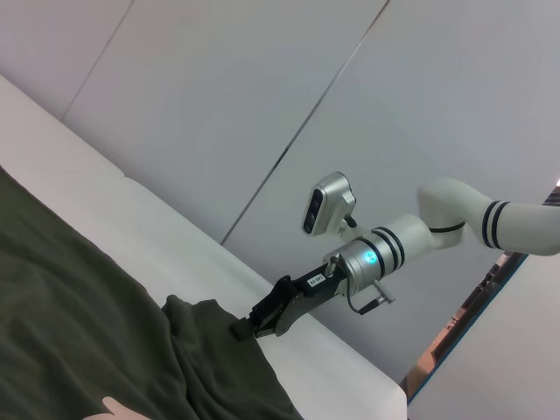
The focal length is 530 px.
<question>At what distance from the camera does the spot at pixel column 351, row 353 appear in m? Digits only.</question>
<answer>0.846</answer>
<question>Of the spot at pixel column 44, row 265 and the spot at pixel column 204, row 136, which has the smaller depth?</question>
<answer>spot at pixel column 44, row 265</answer>
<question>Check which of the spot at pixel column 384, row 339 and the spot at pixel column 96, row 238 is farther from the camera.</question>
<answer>spot at pixel column 384, row 339</answer>
